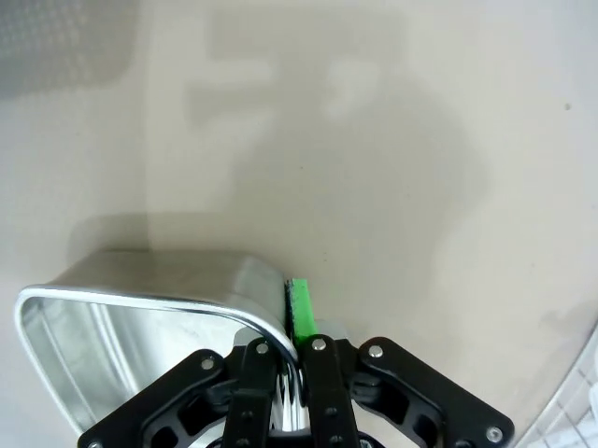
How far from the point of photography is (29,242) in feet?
0.477

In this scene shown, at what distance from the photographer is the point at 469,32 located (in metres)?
0.112

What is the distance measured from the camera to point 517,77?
0.386 ft

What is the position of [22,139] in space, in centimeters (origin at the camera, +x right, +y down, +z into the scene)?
(-14.0, -4.5, 12.6)

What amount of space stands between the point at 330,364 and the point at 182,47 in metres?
0.126

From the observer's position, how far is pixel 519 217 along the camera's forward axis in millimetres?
140

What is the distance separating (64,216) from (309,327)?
0.129m

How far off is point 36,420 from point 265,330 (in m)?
0.316

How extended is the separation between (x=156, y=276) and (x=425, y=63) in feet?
0.436

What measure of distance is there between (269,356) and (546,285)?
15.5 centimetres

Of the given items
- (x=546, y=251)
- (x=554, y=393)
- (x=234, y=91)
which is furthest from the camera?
(x=554, y=393)

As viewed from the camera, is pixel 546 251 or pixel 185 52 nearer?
pixel 185 52

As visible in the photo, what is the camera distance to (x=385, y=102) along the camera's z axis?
0.405 ft

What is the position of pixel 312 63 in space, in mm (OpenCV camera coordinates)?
(4, -63, 118)

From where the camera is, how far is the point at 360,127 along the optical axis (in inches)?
4.99

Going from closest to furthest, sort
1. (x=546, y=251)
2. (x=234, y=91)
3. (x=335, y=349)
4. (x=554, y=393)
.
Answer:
(x=335, y=349) < (x=234, y=91) < (x=546, y=251) < (x=554, y=393)

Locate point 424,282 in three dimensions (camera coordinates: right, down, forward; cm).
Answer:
(5.7, 2.5, 15.1)

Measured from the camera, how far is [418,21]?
11.1 cm

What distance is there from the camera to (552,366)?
0.586 feet

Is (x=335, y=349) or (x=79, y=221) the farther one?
(x=79, y=221)

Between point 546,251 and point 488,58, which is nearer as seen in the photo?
point 488,58

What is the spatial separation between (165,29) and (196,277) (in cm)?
9.9

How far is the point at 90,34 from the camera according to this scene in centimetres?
11.1
